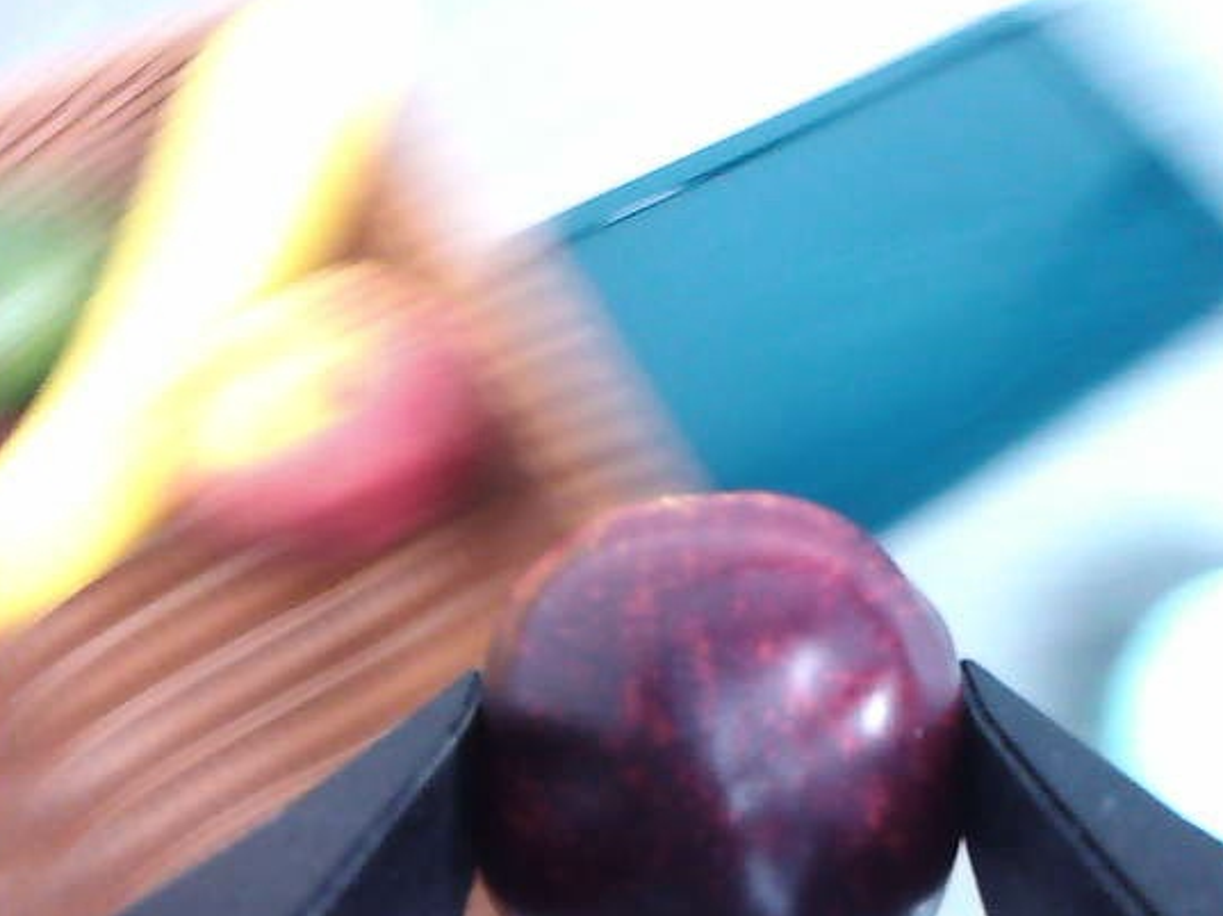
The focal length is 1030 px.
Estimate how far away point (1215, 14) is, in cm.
44.5
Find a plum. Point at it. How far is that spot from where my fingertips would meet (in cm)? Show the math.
Where the fingertips would meet: at (733, 696), depth: about 12.3 cm
Plum: at (725, 741), depth: about 9.3 cm
Forward = object depth - fingertip depth = 9.3 - 12.3 = -3.0 cm
Right of the fingertips: about -0.1 cm
Down from the fingertips: about -0.3 cm
Straight-line distance = sqrt(forward^2 + right^2 + down^2) = sqrt((-3.0)^2 + (-0.1)^2 + (-0.3)^2) = 3.0 cm
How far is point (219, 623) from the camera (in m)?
0.299
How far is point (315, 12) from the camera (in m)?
0.278
